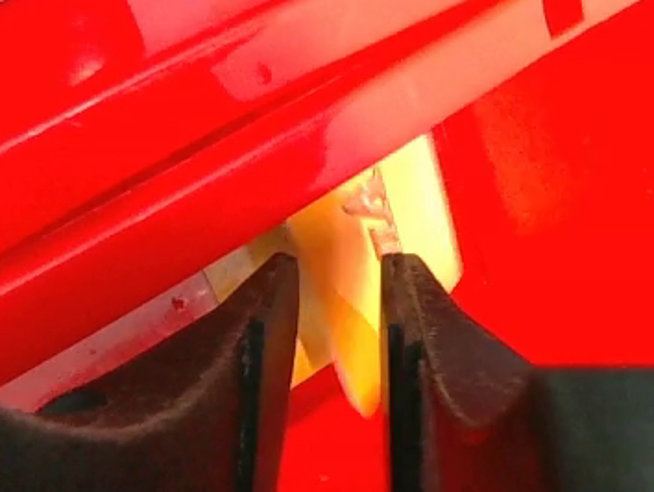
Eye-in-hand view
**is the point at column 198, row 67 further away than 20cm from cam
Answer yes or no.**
no

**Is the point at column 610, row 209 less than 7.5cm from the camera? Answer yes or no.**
no

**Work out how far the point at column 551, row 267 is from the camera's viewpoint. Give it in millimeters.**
175mm

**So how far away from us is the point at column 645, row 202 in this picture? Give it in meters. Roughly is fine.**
0.13m

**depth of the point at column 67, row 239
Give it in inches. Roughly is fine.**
3in

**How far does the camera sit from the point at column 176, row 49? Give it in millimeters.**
71mm

